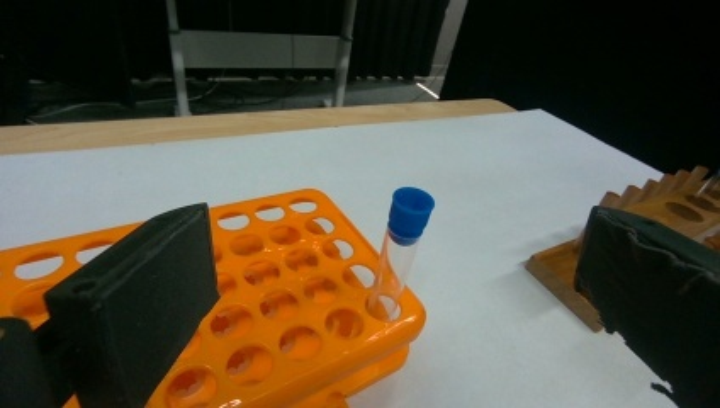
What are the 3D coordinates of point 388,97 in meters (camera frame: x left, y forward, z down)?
(-0.172, 2.307, -0.668)

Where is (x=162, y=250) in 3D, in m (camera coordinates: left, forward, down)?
(0.037, 0.068, 0.009)

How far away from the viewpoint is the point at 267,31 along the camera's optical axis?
1927 millimetres

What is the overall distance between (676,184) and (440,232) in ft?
0.69

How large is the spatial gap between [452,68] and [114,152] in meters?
1.45

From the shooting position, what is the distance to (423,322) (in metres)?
0.18

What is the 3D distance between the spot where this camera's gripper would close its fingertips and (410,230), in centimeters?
3.0

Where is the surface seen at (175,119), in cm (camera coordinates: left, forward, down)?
(21.8, 43.3, -10.0)

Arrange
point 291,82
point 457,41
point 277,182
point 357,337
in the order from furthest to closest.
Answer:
point 291,82, point 457,41, point 277,182, point 357,337

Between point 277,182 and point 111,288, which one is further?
point 277,182

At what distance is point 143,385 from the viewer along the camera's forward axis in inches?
2.48

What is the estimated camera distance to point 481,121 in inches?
21.58

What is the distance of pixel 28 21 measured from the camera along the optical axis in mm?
1426

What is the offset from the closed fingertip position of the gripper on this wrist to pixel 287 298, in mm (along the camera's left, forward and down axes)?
(45, 66, 38)

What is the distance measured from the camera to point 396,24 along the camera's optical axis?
230.5 centimetres

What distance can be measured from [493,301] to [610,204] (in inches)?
4.56

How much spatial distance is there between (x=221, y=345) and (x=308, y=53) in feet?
5.83

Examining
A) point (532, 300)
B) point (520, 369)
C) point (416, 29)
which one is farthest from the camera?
point (416, 29)

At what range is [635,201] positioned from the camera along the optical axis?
0.29m

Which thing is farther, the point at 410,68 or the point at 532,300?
the point at 410,68

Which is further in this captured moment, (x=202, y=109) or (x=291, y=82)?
(x=291, y=82)

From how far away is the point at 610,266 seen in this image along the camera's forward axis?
0.247ft

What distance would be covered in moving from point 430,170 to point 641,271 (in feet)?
1.11

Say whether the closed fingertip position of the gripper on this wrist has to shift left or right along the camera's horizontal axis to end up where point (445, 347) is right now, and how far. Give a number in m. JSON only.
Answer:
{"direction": "right", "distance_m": 0.043}

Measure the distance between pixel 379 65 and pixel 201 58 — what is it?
1223mm

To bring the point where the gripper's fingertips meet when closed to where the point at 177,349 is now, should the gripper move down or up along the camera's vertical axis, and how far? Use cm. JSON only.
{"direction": "down", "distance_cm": 2.1}

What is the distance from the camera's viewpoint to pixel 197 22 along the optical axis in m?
1.68
